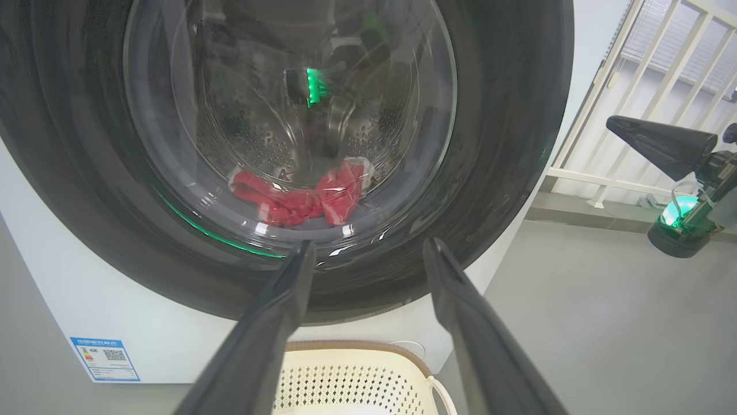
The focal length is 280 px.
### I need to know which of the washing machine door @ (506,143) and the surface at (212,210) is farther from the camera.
The surface at (212,210)

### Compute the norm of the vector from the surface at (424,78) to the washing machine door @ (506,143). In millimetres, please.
104 millimetres

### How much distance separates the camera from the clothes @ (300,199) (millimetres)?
372 millimetres

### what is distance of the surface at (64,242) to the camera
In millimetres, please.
282 millimetres

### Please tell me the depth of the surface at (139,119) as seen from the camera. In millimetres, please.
251 millimetres

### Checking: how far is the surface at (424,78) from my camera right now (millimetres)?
283 millimetres

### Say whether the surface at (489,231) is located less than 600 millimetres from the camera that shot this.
Yes

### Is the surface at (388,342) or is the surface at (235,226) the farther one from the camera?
The surface at (388,342)

